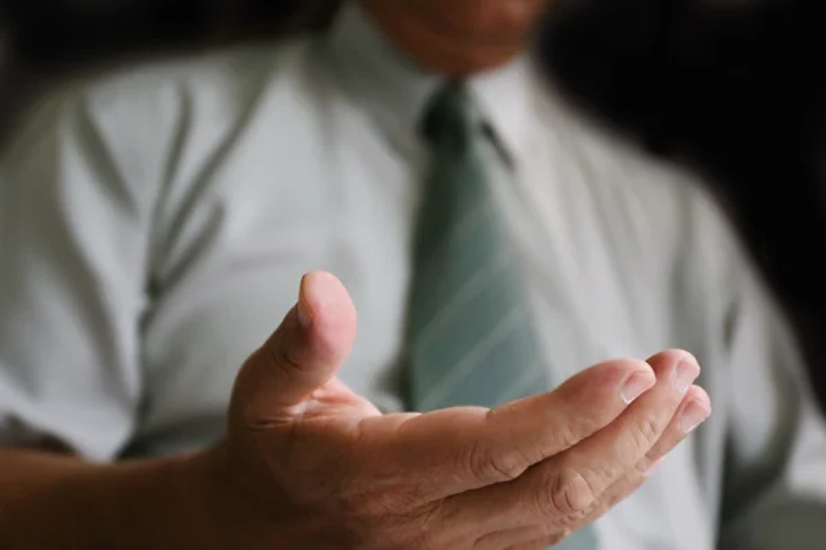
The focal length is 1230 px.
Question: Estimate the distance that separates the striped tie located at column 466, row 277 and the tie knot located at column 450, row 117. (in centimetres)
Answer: Approximately 18.4 centimeters

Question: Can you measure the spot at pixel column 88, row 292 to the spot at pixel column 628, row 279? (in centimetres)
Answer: Approximately 45.0 centimeters

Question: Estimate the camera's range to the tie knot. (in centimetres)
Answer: Approximately 104.5 centimeters

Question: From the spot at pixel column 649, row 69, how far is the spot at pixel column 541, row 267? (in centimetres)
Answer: Approximately 36.0 centimeters

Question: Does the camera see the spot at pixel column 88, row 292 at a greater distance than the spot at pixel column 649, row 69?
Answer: Nope

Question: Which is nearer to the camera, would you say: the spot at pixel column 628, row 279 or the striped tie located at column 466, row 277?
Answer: The striped tie located at column 466, row 277

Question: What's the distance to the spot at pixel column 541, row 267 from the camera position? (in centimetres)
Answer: Approximately 100.7 centimeters

